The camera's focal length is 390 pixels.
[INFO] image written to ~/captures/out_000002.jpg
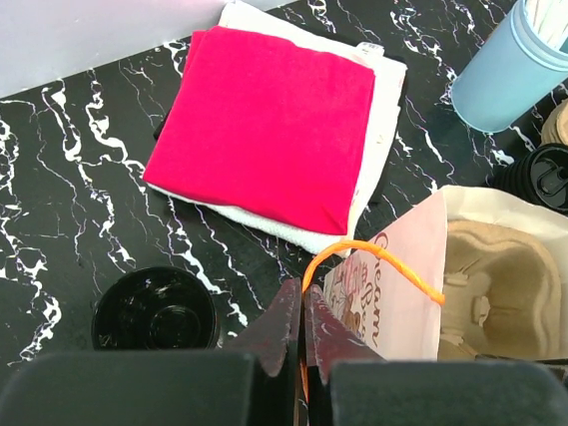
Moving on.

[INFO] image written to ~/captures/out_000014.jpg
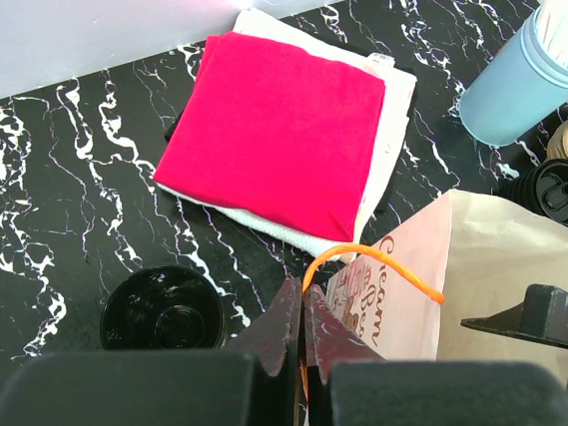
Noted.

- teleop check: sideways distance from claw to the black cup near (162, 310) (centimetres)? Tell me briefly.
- Approximately 14.1 cm left.
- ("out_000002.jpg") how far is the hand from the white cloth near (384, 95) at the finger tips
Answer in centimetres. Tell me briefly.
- I'd put it at 41.6 cm.
